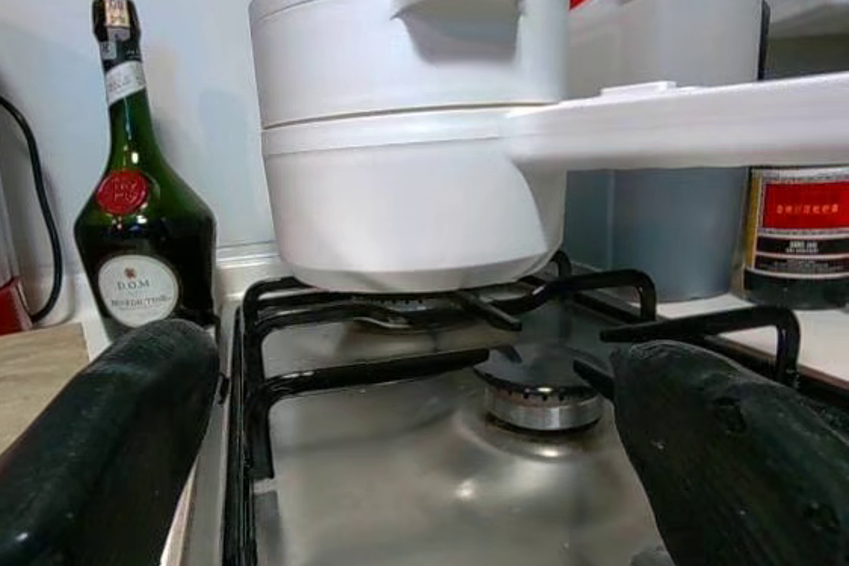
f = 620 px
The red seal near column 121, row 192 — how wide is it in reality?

3.5 cm.

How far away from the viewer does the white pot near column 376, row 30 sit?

29.7 cm.

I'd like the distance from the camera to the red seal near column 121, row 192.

42.6 cm.

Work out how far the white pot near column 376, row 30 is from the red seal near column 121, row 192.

22.3 cm.

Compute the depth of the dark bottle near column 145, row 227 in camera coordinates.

42.4 cm.

